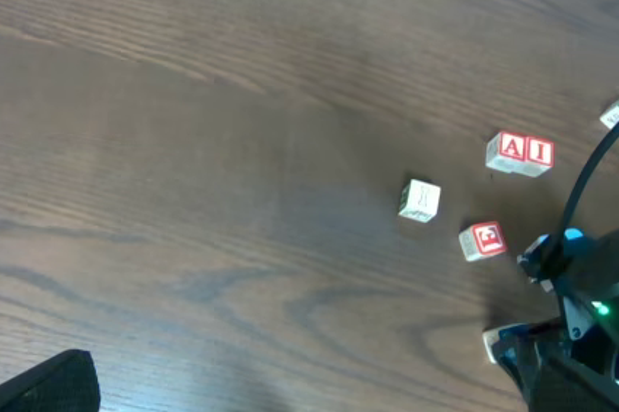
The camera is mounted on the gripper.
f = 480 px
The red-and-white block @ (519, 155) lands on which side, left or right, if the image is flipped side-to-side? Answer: left
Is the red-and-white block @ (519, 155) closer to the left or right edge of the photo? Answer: right
